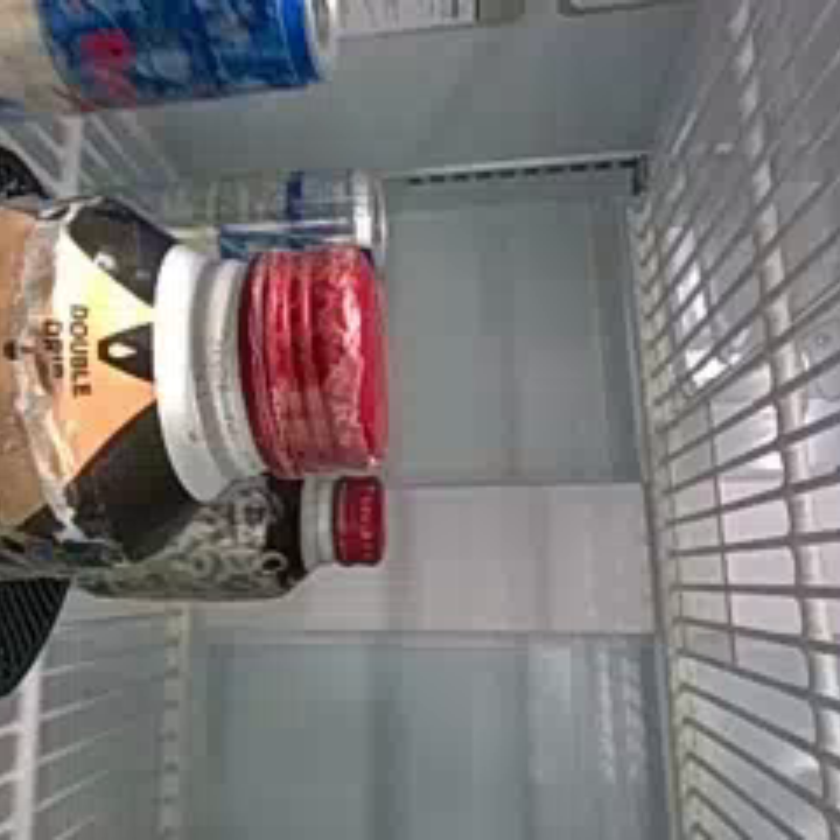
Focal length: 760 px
Input: how wide the cap at (x=316, y=386) is? Give it in millimetres. Answer in JSON.
Output: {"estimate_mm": 23}
Input: Distance of the cap at (x=316, y=386) from the lens? Give it in millimetres. Answer in JSON.
Output: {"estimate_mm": 115}
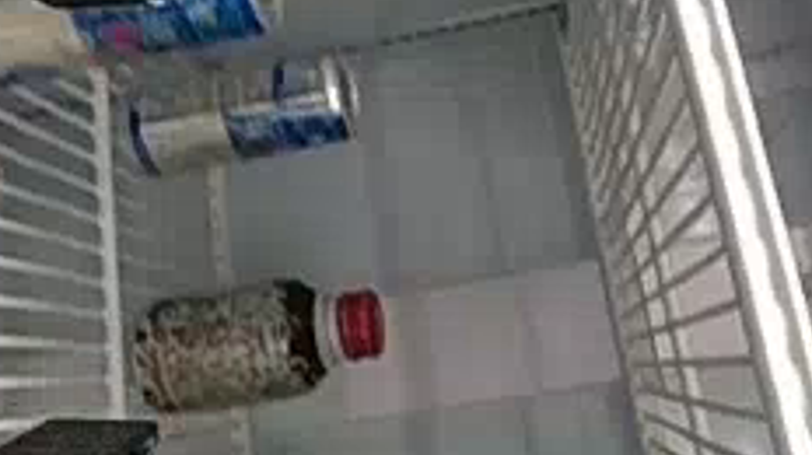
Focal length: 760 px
Input: how wide the bottle at (x=246, y=344) is? Give it in millimetres. Answer in JSON.
Output: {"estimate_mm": 59}
Input: Distance of the bottle at (x=246, y=344) from the lens? Give it in millimetres. Answer in JSON.
Output: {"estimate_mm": 390}
